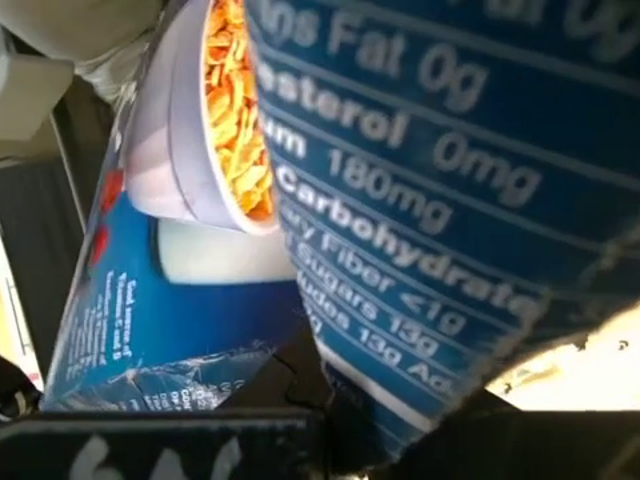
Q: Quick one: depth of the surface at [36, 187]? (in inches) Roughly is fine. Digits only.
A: 98
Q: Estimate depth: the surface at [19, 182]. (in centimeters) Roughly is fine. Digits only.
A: 253
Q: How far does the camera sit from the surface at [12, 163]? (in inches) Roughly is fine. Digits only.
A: 101
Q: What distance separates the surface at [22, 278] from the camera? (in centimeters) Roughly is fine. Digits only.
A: 242
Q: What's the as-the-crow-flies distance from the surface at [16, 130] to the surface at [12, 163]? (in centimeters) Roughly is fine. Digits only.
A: 231
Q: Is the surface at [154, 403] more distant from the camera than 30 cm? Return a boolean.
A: False
